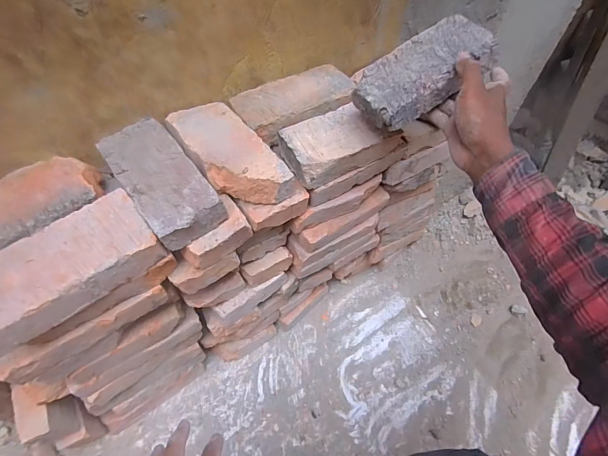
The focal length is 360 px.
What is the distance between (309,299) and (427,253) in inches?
13.47

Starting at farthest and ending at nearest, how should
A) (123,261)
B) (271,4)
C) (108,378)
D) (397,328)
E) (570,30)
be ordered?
(570,30) > (397,328) > (108,378) > (271,4) > (123,261)

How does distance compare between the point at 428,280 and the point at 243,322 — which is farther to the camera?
the point at 428,280

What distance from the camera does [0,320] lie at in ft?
1.115

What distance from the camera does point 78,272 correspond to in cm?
36.9

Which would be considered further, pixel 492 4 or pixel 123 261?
pixel 492 4

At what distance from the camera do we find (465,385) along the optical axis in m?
0.745

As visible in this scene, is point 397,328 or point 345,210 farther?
point 397,328

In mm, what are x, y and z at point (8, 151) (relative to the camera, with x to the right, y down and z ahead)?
(-345, -89, 424)

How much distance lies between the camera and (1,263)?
374 mm

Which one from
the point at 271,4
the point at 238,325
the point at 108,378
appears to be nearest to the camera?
the point at 271,4

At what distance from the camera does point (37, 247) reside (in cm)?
38.6

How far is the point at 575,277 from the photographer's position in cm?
32.3

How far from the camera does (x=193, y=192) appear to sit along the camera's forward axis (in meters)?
0.424

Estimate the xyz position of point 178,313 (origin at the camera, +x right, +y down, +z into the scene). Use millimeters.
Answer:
(-187, 127, 541)

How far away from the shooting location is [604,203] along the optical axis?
3.311 ft

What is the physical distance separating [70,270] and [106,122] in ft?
0.661

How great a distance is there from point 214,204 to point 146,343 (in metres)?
0.254

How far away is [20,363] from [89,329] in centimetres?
7.4

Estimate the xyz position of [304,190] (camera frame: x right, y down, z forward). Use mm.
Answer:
(1, -52, 496)

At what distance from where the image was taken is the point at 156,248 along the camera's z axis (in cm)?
40.4

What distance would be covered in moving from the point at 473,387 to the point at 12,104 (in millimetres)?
885

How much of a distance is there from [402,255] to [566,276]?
586 mm
